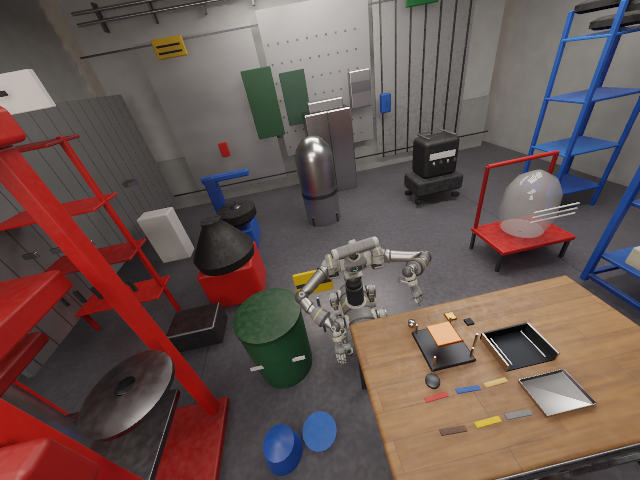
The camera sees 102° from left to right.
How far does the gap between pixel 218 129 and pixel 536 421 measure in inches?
252.99

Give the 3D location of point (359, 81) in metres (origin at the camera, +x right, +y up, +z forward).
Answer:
(0.811, 3.255, 5.301)

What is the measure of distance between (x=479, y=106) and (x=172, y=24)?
22.643ft

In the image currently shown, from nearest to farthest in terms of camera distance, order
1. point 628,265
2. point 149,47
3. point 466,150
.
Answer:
point 628,265
point 149,47
point 466,150

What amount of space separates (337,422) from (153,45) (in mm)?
6448

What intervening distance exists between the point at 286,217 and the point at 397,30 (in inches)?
172.13

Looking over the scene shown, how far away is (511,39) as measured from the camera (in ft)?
18.799

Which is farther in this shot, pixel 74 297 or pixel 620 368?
pixel 74 297

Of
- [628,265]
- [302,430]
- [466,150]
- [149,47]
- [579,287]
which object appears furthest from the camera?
[466,150]

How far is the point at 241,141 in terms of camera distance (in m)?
5.872

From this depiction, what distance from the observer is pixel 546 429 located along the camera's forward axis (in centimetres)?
123.3

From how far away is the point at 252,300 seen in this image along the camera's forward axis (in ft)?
7.766

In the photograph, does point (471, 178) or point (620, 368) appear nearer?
point (620, 368)

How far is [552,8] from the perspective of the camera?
4792mm

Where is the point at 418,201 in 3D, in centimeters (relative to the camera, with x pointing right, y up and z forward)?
(179.8, 70.3, 471.2)

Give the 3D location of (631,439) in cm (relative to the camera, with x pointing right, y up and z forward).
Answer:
(139.7, -89.5, 115.8)

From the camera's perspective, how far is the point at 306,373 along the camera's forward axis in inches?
98.34

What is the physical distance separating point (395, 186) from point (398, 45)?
2858 mm

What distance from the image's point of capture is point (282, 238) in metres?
4.657

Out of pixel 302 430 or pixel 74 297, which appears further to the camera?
pixel 74 297

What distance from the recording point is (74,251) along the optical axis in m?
1.269

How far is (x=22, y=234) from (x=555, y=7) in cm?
878.3

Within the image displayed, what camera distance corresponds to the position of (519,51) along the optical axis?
5.606m
